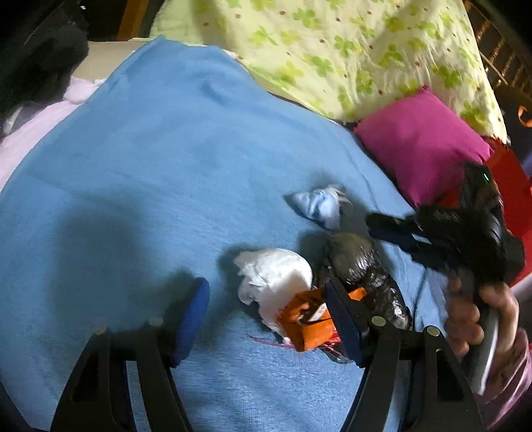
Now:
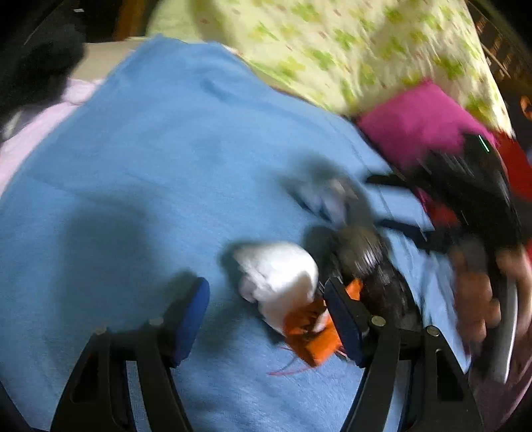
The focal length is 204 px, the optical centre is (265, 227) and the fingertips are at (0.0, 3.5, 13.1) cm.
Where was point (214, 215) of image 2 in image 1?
[211, 219]
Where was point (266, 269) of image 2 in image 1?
[266, 273]
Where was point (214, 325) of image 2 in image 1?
[212, 326]
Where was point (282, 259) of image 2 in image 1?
[279, 263]
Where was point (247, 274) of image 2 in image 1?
[245, 277]
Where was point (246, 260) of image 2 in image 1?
[246, 265]
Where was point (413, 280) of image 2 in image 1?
[405, 285]
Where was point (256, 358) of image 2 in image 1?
[252, 357]
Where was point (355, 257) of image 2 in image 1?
[348, 261]
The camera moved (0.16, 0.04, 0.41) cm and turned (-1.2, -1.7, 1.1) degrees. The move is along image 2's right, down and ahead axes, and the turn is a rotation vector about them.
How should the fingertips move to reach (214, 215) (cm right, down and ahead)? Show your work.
Match in image 1: (211, 219)
Lens distortion: small
Corrected for the turn = (211, 219) rotated by (1.2, 1.7, -1.1) degrees = (217, 216)
Shift in x = 217 - 214 = 3 px, too small to triangulate
Depth ≈ 16.7 cm
Right of the camera = (x - centre x) · depth / focal length = (214 - 265) · 16.7 / 204 = -4.2 cm
Down from the camera = (y - centre y) · depth / focal length = (215 - 227) · 16.7 / 204 = -1.0 cm
Offset = (right, down, depth) - fingertips = (-4.2, -1.0, 16.7) - (0.0, 3.5, 13.1) = (-4.2, -4.5, 3.6) cm
Between the fingers? no
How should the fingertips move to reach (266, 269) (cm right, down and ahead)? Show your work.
Match in image 1: (266, 273)
Lens distortion: small
Corrected for the turn = (266, 273) rotated by (1.2, 1.7, -1.1) degrees = (273, 268)
Shift in x = 273 - 266 = 7 px, too small to triangulate
Depth ≈ 12.6 cm
Right of the camera = (x - centre x) · depth / focal length = (266 - 265) · 12.6 / 204 = 0.1 cm
Down from the camera = (y - centre y) · depth / focal length = (269 - 227) · 12.6 / 204 = 2.6 cm
Offset = (right, down, depth) - fingertips = (0.1, 2.6, 12.6) - (0.0, 3.5, 13.1) = (0.1, -0.9, -0.5) cm
Between the fingers? yes
